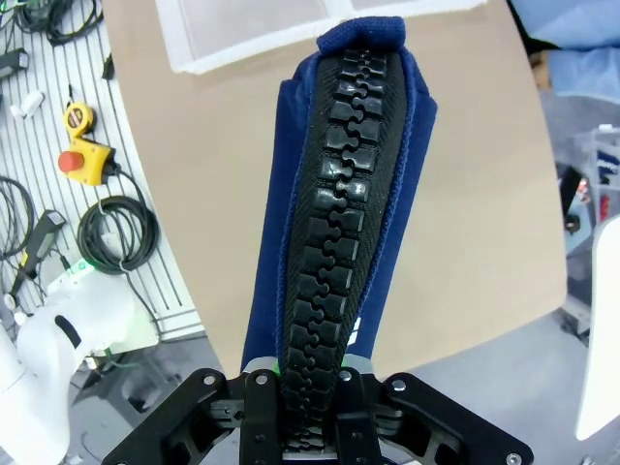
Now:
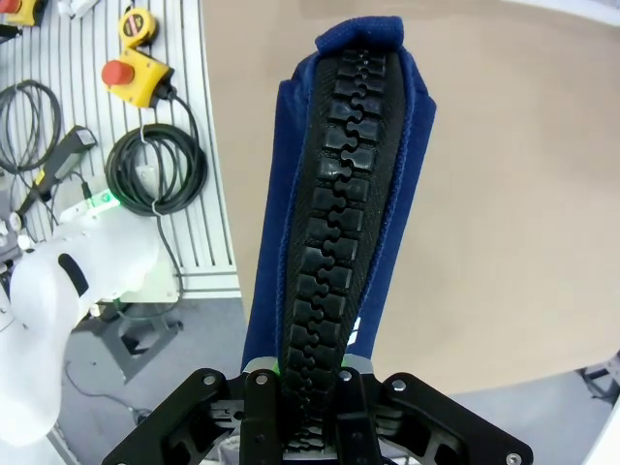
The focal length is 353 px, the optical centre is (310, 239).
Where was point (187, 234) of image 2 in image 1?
[154, 283]
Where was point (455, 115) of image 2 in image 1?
hidden
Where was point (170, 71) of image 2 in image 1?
[112, 150]
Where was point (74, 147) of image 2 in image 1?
[48, 228]
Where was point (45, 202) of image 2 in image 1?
[32, 280]
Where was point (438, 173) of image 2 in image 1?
hidden
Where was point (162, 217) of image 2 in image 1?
[130, 273]
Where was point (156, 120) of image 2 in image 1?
[110, 194]
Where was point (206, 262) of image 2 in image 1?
[174, 304]
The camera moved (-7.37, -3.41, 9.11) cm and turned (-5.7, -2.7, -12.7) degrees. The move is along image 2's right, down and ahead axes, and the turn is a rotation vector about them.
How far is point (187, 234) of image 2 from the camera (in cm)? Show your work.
Match in image 1: (154, 283)
Lens distortion: too large to triangulate
Estimated depth ≈ 55.2 cm
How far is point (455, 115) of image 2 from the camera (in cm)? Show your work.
Match in image 1: hidden, so can't triangulate
Estimated depth ≈ 33.6 cm
